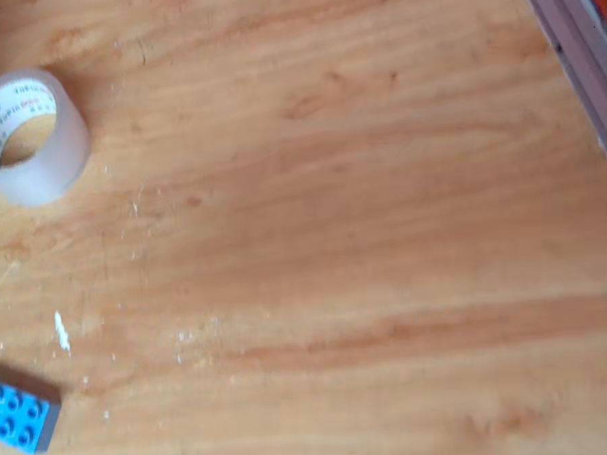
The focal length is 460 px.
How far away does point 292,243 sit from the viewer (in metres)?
0.333

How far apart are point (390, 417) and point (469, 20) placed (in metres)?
0.279

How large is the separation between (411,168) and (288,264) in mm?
106

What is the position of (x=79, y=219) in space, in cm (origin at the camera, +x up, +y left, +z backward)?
(0.7, 17.5, -33.0)

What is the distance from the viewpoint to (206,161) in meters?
0.352

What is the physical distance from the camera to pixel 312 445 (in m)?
0.289

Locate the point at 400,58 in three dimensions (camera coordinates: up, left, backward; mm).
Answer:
(118, -66, -391)

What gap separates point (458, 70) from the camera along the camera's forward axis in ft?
1.275

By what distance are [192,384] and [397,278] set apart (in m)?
0.148

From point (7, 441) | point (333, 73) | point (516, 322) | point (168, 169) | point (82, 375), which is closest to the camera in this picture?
point (7, 441)

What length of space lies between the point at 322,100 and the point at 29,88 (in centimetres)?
23.4

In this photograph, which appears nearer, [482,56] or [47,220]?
[47,220]

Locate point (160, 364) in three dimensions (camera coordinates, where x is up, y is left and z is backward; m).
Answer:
(-0.087, 0.096, -0.296)

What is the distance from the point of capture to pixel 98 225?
32.9 centimetres

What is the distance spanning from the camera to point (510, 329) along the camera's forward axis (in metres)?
0.323

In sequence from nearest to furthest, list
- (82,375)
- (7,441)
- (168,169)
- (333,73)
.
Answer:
(7,441) < (82,375) < (168,169) < (333,73)

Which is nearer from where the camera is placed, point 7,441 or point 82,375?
point 7,441

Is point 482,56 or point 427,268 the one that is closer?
point 427,268

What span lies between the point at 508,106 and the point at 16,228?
0.373 metres

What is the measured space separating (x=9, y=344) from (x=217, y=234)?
0.174m

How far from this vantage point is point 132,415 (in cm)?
28.4

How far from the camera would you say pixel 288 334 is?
0.311 meters

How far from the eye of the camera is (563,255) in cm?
34.2
